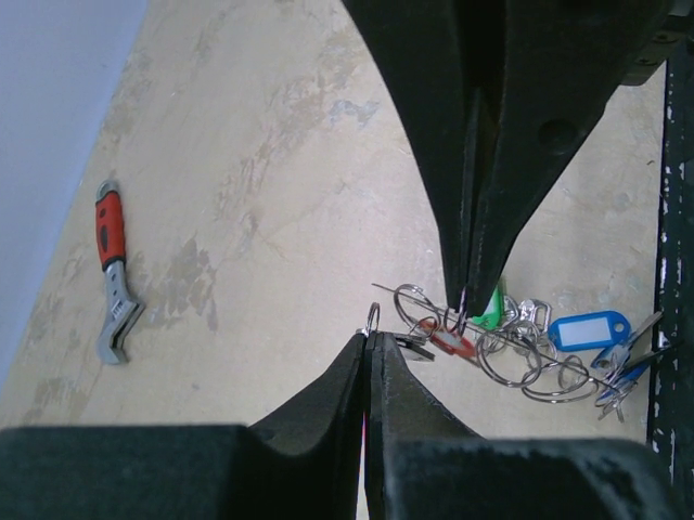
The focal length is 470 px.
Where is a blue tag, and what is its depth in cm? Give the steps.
Position in the image: (596, 329)
Opposite edges: (551, 338), (629, 325)
Size in the image = sqrt((629 - 551)^2 + (338 - 325)^2) = 79 px
Real size ≈ 4.6 cm
Distance from the camera = focal length * real size / size in the image = 470 * 4.6 / 79 = 27.4 cm
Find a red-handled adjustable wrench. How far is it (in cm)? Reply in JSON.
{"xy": [125, 308], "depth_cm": 48.7}
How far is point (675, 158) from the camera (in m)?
0.303
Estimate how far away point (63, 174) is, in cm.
65.2
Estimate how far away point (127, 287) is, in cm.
51.8
